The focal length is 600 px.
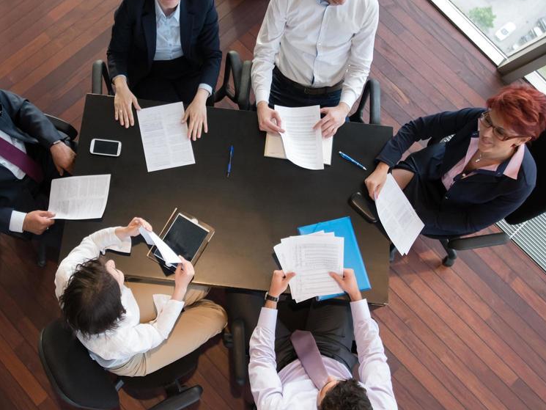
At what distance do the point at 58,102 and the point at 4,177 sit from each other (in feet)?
3.80

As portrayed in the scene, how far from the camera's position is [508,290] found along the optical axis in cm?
404

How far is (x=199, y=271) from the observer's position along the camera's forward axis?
99.4 inches

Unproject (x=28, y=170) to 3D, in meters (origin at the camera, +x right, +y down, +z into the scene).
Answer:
(-1.24, -0.17, 2.88)

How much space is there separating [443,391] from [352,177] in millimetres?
1663

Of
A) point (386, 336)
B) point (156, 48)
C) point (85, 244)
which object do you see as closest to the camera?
point (85, 244)

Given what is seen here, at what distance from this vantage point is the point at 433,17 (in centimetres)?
453

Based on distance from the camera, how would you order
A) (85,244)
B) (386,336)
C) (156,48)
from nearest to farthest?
(85,244) → (156,48) → (386,336)

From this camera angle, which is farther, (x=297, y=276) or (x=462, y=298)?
(x=462, y=298)

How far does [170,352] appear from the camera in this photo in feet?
9.13

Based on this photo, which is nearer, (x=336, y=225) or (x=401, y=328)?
(x=336, y=225)

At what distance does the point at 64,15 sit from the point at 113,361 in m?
2.63

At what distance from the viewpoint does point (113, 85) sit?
2917mm

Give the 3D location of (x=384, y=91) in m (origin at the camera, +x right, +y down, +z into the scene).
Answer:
(0.75, -0.79, 4.25)

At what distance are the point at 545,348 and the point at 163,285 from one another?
256cm

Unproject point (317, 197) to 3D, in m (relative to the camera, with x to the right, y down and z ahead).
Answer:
(0.19, -0.04, 2.74)

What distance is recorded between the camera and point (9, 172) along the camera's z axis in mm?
2789

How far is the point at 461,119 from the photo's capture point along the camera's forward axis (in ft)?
9.57

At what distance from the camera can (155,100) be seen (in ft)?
10.7

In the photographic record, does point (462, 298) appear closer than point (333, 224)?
No

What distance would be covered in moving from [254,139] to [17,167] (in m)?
1.18

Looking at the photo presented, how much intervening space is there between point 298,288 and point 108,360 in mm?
842

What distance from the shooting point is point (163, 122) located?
2.75 metres
